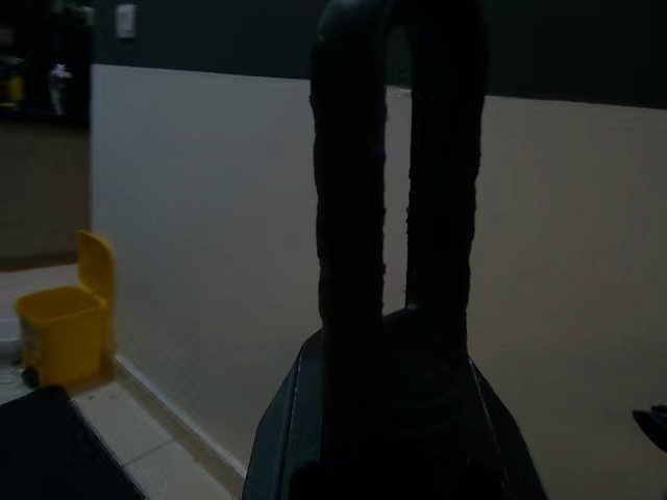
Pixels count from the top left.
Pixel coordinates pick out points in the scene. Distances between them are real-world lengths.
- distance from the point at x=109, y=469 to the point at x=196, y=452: 0.205m.
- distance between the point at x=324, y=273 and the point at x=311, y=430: 0.025m.
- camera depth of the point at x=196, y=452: 1.114m.
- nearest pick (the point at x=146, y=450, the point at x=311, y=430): The point at x=311, y=430.
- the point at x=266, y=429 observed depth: 0.072m.
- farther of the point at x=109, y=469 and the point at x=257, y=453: The point at x=109, y=469.
